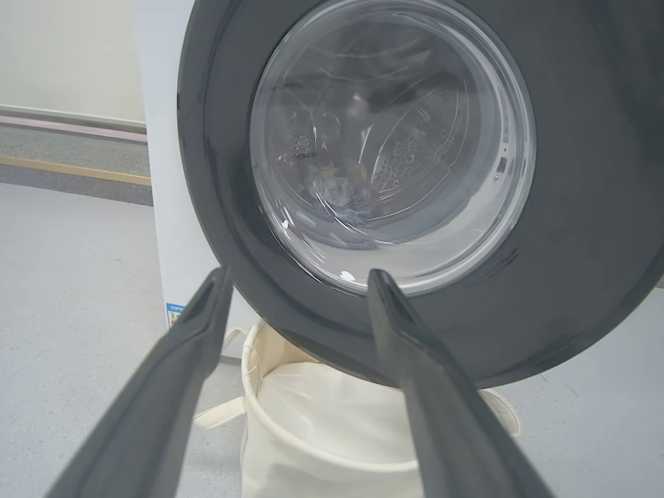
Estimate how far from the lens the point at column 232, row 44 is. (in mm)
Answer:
About 320 mm
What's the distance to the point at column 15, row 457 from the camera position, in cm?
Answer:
About 44.7 cm
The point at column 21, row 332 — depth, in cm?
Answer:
About 61.7 cm
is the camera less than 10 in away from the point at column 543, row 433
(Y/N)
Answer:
N
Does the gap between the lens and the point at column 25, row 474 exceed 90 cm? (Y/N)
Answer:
N
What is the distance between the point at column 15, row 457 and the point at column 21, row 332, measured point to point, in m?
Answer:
About 0.266 m
